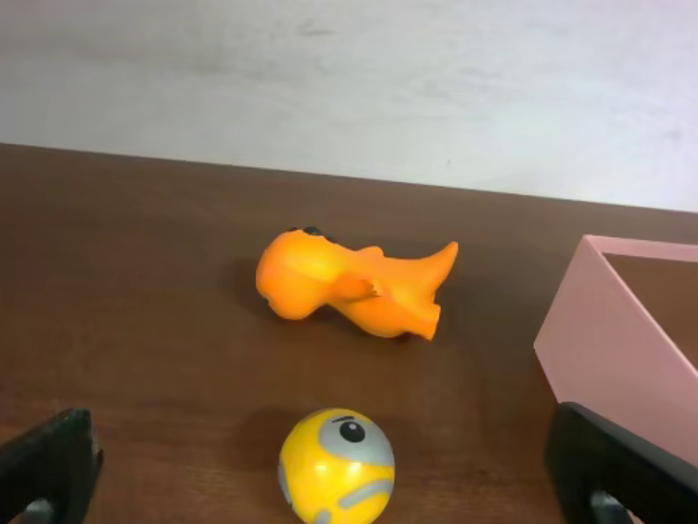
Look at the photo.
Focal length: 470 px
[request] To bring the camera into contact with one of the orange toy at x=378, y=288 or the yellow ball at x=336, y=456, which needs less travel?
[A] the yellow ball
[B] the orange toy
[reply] A
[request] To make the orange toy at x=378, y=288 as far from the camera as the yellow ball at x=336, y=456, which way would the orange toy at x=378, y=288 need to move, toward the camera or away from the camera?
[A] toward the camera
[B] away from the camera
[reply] A
